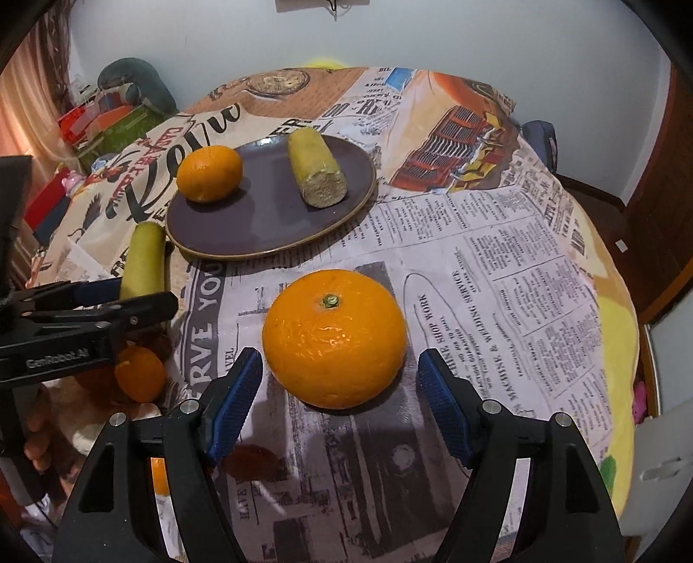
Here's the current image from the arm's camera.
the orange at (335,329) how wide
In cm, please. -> 6.1 centimeters
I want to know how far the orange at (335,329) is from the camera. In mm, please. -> 101 millimeters
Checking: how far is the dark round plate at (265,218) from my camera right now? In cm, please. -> 20.5 centimeters
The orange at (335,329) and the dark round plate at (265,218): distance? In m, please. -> 0.138 meters
